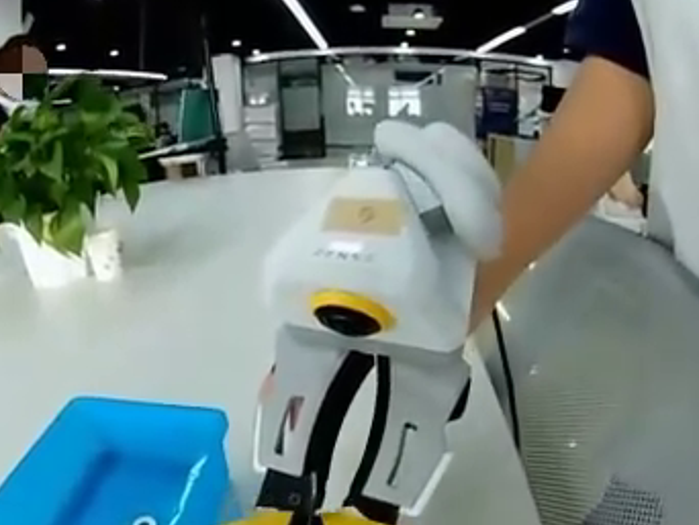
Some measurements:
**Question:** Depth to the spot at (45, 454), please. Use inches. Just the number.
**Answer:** 8.0

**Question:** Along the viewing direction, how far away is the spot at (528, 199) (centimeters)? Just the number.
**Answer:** 23.0

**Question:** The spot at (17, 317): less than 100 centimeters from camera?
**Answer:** Yes.

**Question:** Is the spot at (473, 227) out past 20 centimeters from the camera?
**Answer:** No.

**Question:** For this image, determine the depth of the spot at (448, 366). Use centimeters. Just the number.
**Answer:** 16.9

